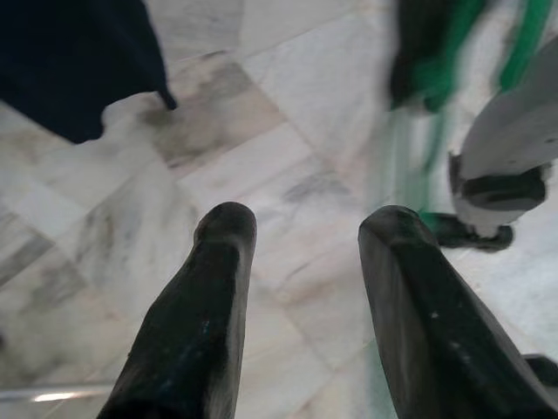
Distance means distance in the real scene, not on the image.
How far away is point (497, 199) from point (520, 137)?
0.090 m

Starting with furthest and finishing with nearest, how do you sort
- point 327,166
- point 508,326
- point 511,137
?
point 327,166
point 508,326
point 511,137

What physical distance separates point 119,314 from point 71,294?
0.149 meters

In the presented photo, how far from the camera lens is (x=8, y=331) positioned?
869 millimetres

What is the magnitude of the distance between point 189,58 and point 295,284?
68.5 centimetres

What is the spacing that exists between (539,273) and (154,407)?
772 millimetres

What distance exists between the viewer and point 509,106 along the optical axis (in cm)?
29.1

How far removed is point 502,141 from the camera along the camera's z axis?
12.33 inches

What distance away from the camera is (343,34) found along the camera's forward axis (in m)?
0.889

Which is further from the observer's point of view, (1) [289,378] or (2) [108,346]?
(2) [108,346]

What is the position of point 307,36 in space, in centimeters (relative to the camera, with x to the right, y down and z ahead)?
(6.9, -46.4, 90.7)

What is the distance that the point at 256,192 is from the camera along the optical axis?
0.819 m

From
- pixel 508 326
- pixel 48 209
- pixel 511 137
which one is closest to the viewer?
pixel 511 137

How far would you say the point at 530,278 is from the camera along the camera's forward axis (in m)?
0.647

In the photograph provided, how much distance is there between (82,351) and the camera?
32.30 inches

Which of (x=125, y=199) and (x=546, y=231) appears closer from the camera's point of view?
(x=546, y=231)

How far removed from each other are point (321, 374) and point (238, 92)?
69.2cm

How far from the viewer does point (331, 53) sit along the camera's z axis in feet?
2.890

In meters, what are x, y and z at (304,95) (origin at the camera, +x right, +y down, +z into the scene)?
(0.059, -0.292, 0.864)

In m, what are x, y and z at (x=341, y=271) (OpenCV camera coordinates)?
(0.125, 0.122, 0.727)

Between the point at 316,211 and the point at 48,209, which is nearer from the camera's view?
the point at 316,211

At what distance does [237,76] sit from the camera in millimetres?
917

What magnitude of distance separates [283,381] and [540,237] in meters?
0.570
